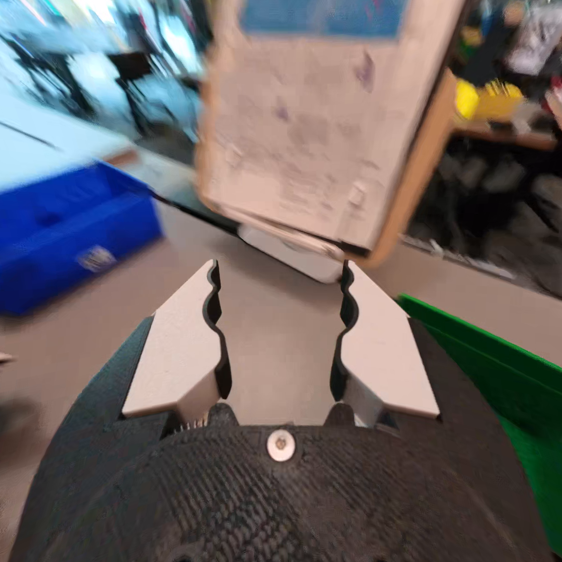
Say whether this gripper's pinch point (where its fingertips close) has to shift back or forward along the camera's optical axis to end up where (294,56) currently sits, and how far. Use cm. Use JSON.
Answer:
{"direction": "forward", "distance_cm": 14.5}

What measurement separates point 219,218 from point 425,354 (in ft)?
1.769

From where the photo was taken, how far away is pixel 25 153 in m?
0.697

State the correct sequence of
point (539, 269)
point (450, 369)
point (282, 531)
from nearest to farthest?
point (282, 531) < point (450, 369) < point (539, 269)

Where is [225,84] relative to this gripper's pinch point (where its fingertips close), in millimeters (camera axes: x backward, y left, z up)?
(-192, 81, 272)

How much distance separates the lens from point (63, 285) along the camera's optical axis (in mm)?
393

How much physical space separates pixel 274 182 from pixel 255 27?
0.190 meters

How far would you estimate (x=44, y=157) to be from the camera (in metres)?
0.678

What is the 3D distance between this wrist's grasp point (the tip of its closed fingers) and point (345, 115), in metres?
0.249

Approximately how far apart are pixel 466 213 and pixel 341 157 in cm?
185.2

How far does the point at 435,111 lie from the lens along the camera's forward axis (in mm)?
257

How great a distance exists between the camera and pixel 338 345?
0.257 feet

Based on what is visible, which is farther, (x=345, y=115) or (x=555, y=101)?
(x=555, y=101)

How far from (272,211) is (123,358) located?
31.8 cm

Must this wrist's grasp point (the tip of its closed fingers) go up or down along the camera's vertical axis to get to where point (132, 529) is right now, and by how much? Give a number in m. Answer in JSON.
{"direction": "down", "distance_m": 0.056}

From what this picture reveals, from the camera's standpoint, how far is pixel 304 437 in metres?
0.051

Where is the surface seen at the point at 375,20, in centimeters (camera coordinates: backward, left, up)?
(-25.7, -10.3, 28.4)

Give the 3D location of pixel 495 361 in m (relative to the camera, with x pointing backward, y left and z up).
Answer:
(-0.258, -0.235, -0.089)

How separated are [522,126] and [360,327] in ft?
5.448

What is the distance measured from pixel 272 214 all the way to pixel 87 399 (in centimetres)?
33.0

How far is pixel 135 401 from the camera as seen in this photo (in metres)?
0.061

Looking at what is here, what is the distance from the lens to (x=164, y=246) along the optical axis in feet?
1.591

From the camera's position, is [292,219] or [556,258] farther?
[556,258]

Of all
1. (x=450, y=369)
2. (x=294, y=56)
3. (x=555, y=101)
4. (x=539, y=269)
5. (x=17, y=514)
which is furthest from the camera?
(x=539, y=269)

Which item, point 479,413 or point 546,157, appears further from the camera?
point 546,157

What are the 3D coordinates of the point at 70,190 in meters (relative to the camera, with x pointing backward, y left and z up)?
(-0.496, 0.443, 0.189)

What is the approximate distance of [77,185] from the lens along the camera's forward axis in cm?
50.0
